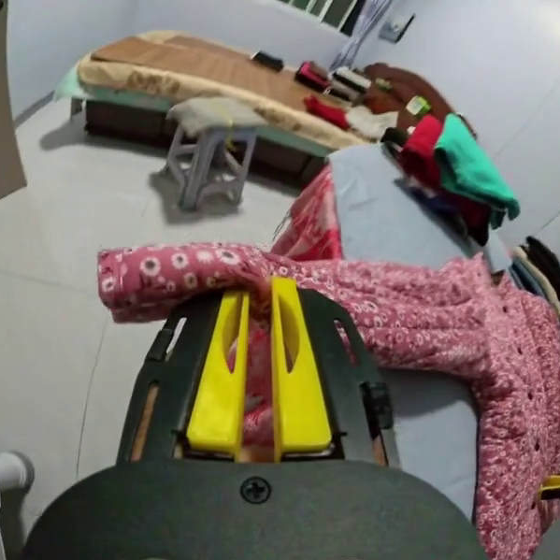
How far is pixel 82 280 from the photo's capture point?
1053 millimetres

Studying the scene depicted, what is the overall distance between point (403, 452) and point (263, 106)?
5.975ft

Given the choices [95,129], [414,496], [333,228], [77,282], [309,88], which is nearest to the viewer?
[414,496]

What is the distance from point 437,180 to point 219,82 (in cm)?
148.8

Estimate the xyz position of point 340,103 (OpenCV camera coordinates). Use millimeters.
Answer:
(657, -1804, 2335)

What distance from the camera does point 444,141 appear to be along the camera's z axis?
655 millimetres

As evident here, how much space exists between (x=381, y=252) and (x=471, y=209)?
48.3cm

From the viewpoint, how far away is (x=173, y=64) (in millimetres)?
1370

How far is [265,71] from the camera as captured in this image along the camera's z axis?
81.74 inches

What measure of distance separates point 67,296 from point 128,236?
18.11 inches

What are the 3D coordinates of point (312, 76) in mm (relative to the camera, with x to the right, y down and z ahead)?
(378, -2069, 2224)

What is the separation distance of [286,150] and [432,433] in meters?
1.929

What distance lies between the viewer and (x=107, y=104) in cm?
129.6

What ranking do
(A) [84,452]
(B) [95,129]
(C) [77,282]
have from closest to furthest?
(A) [84,452] → (C) [77,282] → (B) [95,129]

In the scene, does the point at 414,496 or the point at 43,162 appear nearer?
the point at 414,496

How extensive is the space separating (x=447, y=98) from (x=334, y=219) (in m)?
2.537

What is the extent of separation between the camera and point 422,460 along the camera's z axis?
28.5cm

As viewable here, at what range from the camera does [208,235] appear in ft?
4.918

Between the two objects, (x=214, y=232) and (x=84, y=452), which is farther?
(x=214, y=232)

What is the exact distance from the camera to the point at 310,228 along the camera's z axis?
560 millimetres

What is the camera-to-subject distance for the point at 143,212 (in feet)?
4.531

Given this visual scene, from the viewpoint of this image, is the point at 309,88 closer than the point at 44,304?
No

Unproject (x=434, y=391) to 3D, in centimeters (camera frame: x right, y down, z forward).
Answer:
(25.0, 17.4, 36.1)
